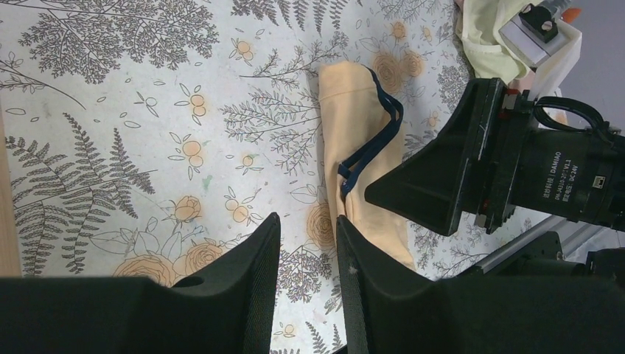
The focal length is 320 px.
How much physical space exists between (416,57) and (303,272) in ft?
0.864

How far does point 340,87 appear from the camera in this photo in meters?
0.268

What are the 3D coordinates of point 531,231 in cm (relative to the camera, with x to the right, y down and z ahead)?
(30.2, 7.1, 43.6)

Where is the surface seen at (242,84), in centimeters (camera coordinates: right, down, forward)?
(-5.7, -7.7, 25.4)

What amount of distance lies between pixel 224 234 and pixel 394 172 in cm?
13.6

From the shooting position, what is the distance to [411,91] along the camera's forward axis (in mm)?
346

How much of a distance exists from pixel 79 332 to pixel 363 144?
266mm

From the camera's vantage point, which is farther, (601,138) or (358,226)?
(358,226)

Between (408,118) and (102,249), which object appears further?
(408,118)

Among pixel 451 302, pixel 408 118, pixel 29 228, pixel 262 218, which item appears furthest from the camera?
pixel 408 118

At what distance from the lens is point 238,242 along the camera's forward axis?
0.242m

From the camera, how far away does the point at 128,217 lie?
20.9 centimetres

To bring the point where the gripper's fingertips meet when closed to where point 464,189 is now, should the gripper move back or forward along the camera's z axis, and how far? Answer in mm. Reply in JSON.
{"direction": "forward", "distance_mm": 52}

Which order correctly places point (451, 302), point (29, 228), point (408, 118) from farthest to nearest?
point (408, 118) > point (29, 228) > point (451, 302)

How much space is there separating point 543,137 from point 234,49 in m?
0.231

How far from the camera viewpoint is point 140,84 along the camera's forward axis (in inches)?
8.60

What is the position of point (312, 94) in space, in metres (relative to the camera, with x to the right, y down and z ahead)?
(-0.001, -0.078, 0.285)

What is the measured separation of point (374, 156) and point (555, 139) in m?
0.131

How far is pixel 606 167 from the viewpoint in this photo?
0.179 meters

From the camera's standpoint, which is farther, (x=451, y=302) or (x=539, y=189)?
(x=539, y=189)

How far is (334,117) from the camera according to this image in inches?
10.58

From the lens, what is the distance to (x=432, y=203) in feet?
0.731

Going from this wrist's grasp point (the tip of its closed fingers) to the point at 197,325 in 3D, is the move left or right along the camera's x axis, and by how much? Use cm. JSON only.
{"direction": "left", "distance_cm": 1.6}

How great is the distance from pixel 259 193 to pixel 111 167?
103 millimetres

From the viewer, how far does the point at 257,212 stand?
0.825 feet

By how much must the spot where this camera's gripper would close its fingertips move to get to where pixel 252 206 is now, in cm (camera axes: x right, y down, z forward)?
(-4.6, 0.1, 10.0)

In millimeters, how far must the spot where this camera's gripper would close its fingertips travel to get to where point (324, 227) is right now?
133
